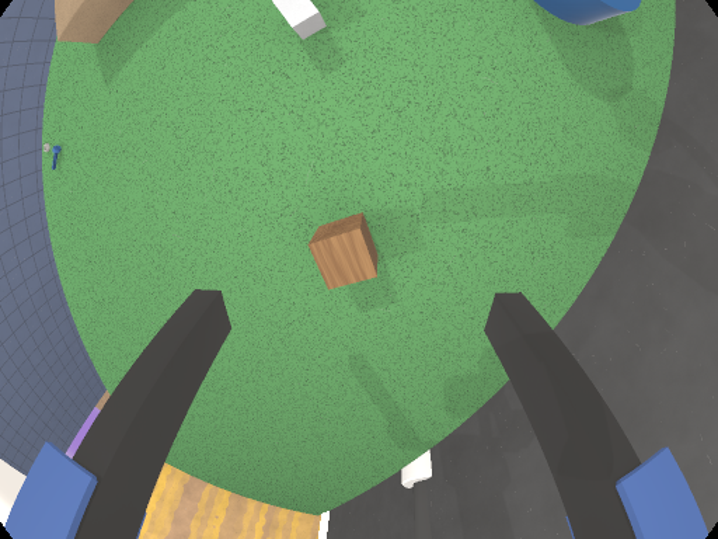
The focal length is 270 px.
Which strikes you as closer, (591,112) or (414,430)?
(591,112)

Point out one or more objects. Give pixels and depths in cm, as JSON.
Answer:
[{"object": "block", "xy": [300, 16], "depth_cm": 10.1}, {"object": "cube", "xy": [344, 251], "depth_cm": 15.8}]

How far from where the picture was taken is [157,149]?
16.0 centimetres

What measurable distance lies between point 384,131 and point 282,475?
2.041ft

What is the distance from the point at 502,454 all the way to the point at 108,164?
0.531 m

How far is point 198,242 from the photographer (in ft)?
0.648

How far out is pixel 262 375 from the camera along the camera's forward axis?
27.1 centimetres

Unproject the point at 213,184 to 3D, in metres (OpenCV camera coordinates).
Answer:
(-0.106, -0.062, 0.174)

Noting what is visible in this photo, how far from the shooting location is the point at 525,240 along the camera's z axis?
7.06 inches

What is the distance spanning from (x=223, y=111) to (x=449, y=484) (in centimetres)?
51.5

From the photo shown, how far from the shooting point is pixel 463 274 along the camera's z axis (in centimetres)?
19.6

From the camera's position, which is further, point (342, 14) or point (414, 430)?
point (414, 430)

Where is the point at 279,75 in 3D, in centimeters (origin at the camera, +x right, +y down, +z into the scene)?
(-5.0, -12.3, 13.7)

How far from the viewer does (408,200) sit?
0.568 feet

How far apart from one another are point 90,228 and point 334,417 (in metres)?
0.368

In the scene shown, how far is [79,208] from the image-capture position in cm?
18.6

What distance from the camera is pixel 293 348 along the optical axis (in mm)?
245

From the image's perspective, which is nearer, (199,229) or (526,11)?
(526,11)
